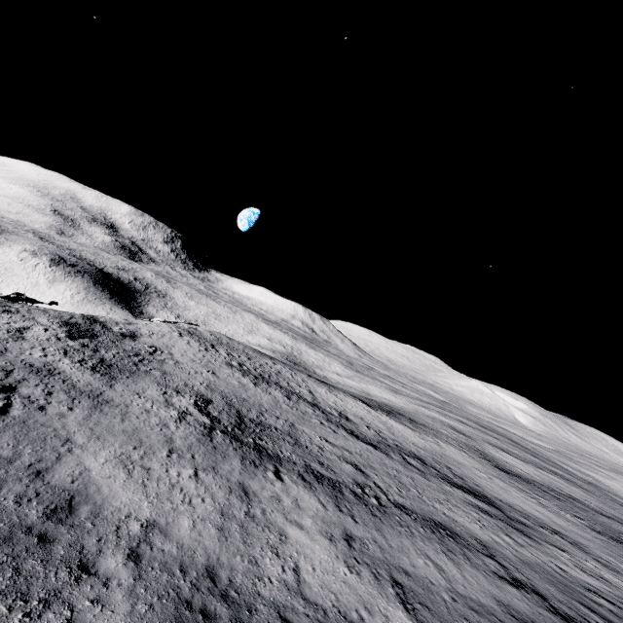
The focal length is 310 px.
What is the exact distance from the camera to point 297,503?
1299cm

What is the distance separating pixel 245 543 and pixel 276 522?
6.04ft

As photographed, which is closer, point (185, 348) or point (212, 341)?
point (185, 348)

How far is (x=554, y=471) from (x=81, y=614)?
84.9 meters

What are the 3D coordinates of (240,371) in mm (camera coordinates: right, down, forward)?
(-7873, 6679, 34750)

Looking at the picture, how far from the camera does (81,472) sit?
9.88m

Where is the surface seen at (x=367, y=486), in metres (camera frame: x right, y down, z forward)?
(3.18, 9.94, 17.72)

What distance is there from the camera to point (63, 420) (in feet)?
40.6

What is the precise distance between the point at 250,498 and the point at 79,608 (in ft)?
21.4

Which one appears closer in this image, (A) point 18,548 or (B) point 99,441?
(A) point 18,548

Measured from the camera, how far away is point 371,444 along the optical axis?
28.0 metres

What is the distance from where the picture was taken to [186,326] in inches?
1950

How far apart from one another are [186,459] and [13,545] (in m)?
6.37

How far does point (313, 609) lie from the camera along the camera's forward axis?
26.9 ft

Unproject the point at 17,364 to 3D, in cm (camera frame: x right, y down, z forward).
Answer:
(-1490, 268, 1576)

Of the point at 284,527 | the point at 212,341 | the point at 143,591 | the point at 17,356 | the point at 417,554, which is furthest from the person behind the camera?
the point at 212,341

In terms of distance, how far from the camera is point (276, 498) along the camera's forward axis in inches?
503

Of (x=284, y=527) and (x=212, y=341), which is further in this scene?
(x=212, y=341)

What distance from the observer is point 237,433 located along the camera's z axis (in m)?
17.9

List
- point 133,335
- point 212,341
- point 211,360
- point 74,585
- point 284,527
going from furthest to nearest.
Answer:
1. point 212,341
2. point 211,360
3. point 133,335
4. point 284,527
5. point 74,585

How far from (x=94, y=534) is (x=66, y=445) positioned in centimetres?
449

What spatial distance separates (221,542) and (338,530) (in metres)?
5.06

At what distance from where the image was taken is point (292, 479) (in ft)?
49.1
